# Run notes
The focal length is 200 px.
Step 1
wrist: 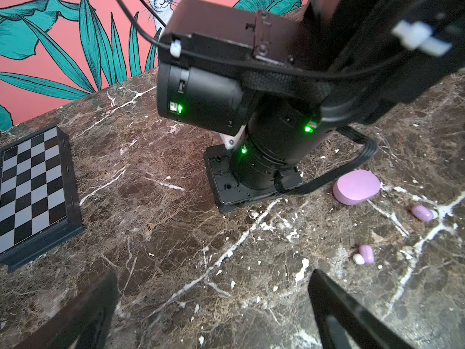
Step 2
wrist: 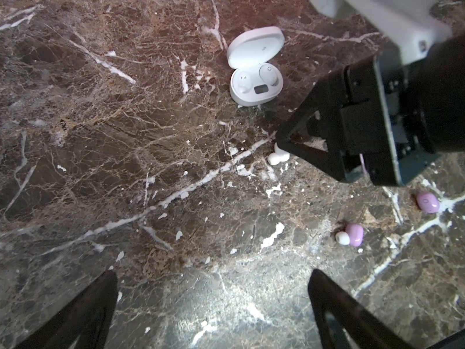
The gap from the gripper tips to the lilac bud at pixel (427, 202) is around 26.6 centimeters.
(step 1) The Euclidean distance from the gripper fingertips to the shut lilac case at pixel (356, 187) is 28.4 centimeters.
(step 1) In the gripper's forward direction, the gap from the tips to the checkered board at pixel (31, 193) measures 23.0 centimeters.
